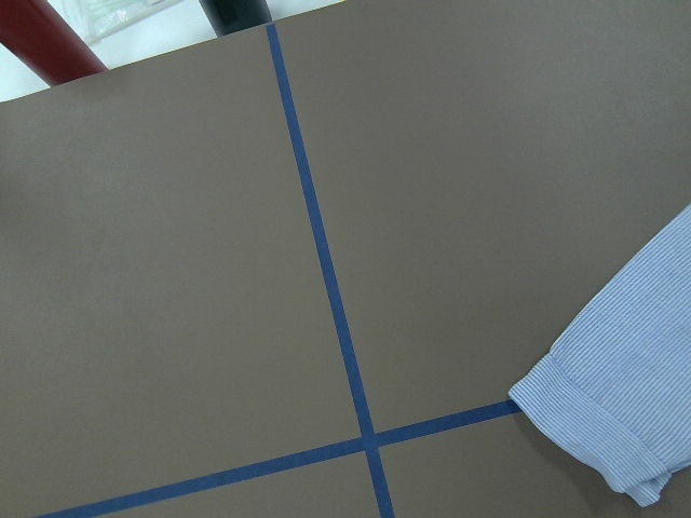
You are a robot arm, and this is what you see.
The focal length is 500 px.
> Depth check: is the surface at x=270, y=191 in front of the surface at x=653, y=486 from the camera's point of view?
no
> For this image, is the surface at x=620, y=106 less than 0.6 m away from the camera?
yes
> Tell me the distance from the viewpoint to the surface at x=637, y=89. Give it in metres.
around 0.430 m
